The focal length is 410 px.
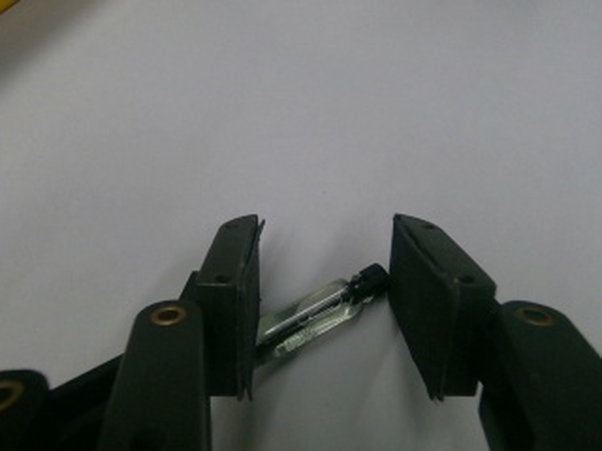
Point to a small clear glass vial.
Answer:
(311,314)

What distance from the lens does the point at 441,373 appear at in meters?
0.074

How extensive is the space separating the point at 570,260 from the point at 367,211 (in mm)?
60

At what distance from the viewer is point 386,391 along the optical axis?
0.328ft

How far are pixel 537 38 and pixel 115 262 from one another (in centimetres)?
18.4

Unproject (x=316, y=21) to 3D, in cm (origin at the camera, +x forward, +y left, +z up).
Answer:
(17.4, -0.7, 8.7)

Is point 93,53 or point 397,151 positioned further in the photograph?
point 93,53

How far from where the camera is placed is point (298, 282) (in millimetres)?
114

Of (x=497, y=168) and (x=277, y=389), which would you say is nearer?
(x=277, y=389)

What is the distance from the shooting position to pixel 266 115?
5.73 inches

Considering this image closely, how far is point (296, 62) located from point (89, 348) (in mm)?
124

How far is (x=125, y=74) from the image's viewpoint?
0.154m

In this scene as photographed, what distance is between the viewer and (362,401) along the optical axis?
99mm

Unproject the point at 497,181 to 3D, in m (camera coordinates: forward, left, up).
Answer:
(0.134, -0.063, 0.014)

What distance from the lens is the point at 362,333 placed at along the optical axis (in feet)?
0.351

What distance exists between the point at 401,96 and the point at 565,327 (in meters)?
0.108

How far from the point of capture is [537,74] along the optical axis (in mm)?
161

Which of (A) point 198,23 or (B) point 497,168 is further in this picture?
(A) point 198,23
